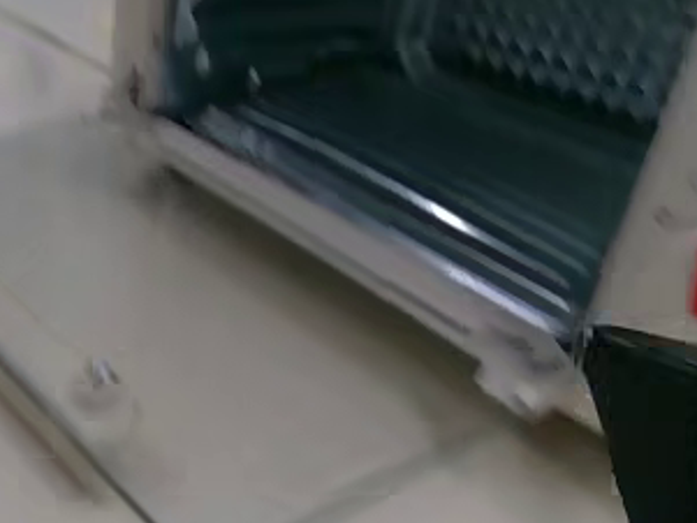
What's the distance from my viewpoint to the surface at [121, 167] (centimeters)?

About 45.0cm

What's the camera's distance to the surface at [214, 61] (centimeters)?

About 44.3cm

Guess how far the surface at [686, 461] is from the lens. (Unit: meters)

About 0.085m

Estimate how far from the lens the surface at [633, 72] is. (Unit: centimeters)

About 48.7cm

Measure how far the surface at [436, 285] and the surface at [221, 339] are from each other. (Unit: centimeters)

About 7.9cm

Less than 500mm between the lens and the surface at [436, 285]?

Yes

